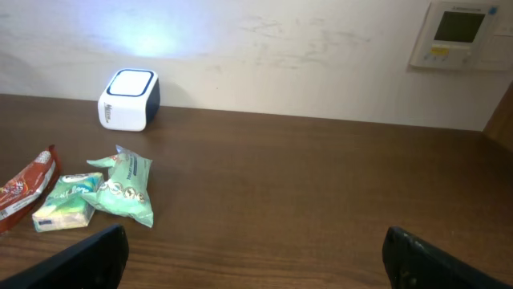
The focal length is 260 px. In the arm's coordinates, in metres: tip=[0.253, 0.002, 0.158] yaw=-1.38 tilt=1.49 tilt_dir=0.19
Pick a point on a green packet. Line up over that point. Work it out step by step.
Green packet: pixel (120, 199)
Spot straight below the gripper: below the image
Offset right in the image ~ -0.145 m
Offset up in the image ~ 0.159 m
Image right, in the arm's axes = (cos(yaw), sin(yaw)) = (cos(-1.38), sin(-1.38)) = (0.190, -0.982)
Image up, in the arm's axes = (-sin(yaw), cos(yaw)) = (0.982, 0.190)
Move = offset right * image right + offset up * image up = -0.145 * (0.190, -0.982) + 0.159 * (0.982, 0.190) = (0.129, 0.173) m
Goal = tip + move = (0.253, 0.002) + (0.129, 0.173) = (0.382, 0.175) m
Distance to move = sqrt(0.129**2 + 0.173**2) = 0.216 m
Lined up before the move (within 0.02 m)? 0.216 >= 0.02, so no
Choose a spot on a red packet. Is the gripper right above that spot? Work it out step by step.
Red packet: pixel (34, 180)
Spot straight below the gripper: below the image
Offset right in the image ~ -0.266 m
Offset up in the image ~ 0.189 m
Image right, in the arm's axes = (cos(yaw), sin(yaw)) = (cos(-1.38), sin(-1.38)) = (0.190, -0.982)
Image up, in the arm's axes = (-sin(yaw), cos(yaw)) = (0.982, 0.190)
Move = offset right * image right + offset up * image up = -0.266 * (0.190, -0.982) + 0.189 * (0.982, 0.190) = (0.135, 0.297) m
Goal = tip + move = (0.253, 0.002) + (0.135, 0.297) = (0.388, 0.299) m
Distance to move = sqrt(0.135**2 + 0.297**2) = 0.326 m
Lined up (within 0.02 m)? 0.326 >= 0.02, so no
